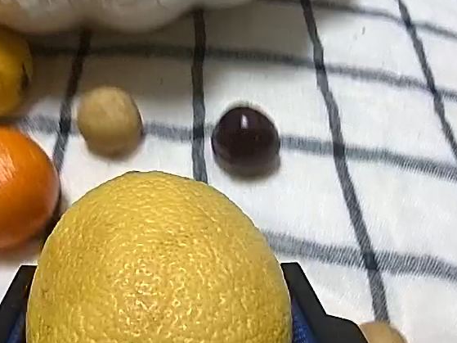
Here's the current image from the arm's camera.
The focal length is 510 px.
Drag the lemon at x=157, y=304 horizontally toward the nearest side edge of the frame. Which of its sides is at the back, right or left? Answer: right
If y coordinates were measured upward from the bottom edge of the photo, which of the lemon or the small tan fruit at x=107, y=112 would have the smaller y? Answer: the lemon
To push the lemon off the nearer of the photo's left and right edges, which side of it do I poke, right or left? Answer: right
